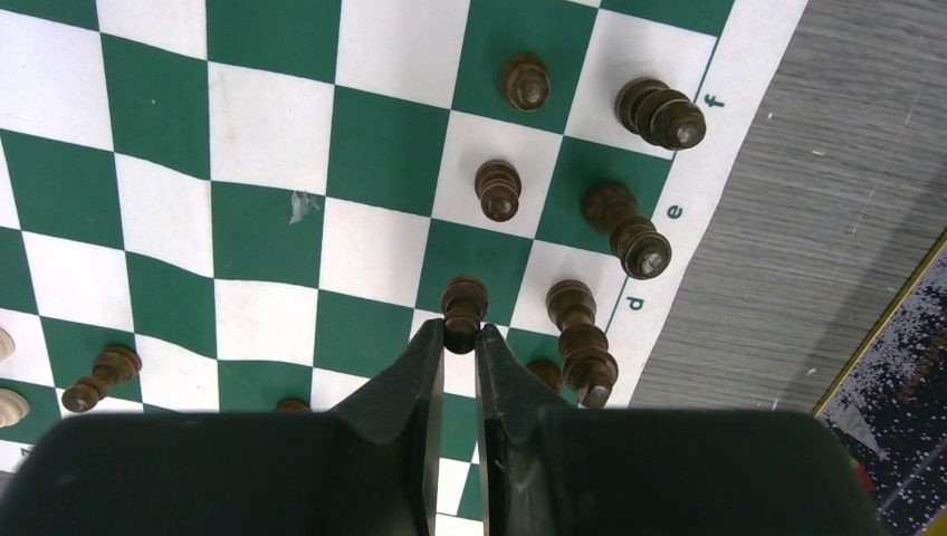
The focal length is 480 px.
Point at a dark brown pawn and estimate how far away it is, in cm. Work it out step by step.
Position in the image: (465, 290)
Edges: (445, 315), (484, 315)
Size in the image = 484 - 445 = 39 px
Physical size ≈ 1.2 cm
Distance from the camera = focal length * physical size / size in the image = 480 * 1.2 / 39 = 14.8 cm
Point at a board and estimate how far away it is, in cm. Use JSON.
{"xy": [248, 142], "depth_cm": 15.8}
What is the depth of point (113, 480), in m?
0.031
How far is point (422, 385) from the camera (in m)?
0.093
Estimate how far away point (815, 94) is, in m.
0.148
